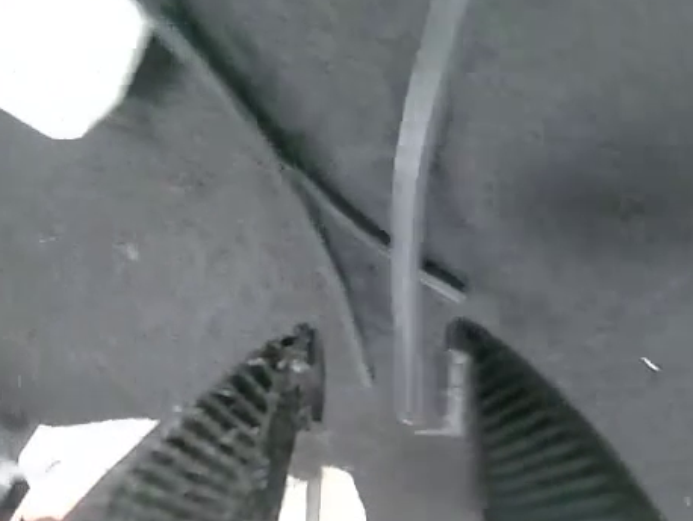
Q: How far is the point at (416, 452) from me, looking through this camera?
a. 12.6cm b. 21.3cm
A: b
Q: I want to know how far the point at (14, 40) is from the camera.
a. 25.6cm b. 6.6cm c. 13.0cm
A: c
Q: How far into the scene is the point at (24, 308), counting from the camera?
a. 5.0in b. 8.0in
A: b
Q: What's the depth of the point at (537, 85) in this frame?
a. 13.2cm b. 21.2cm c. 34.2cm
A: a
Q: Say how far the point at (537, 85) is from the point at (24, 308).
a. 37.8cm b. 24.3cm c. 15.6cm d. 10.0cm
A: c
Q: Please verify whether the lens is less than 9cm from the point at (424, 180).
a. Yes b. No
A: b
